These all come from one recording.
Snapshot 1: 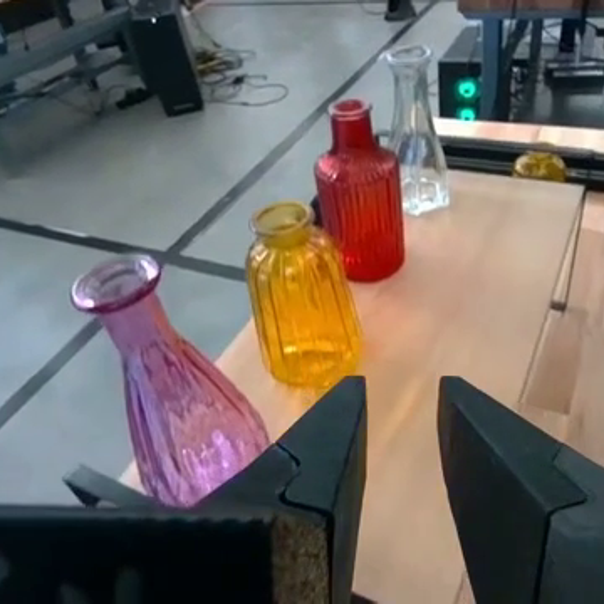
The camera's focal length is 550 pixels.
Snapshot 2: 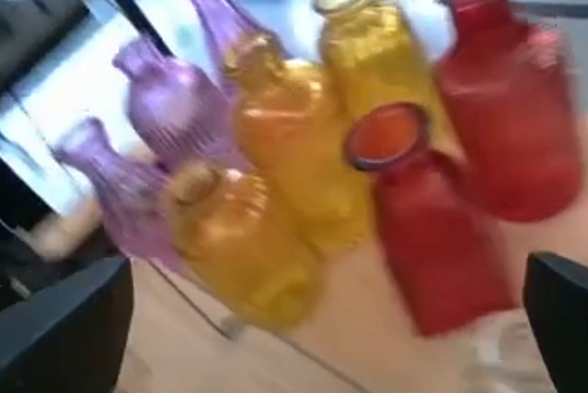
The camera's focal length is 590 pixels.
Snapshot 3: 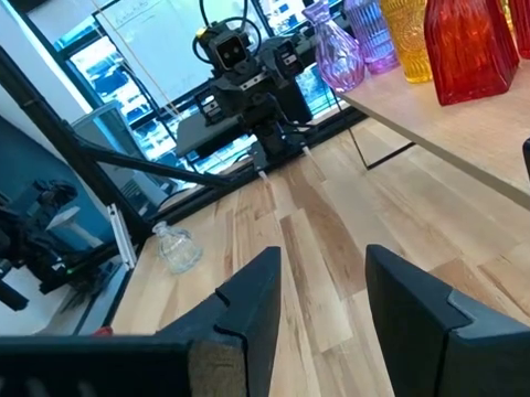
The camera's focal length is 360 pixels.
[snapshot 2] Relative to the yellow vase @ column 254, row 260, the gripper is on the right.
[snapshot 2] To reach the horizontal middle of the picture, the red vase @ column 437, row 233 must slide left.
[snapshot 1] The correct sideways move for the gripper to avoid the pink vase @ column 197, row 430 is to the right.
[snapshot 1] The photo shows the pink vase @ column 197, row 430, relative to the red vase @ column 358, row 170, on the left.
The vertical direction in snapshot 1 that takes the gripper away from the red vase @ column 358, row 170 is down.
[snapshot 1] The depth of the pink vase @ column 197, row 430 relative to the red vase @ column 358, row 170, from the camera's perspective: closer.
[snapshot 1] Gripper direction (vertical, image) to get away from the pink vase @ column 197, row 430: up.
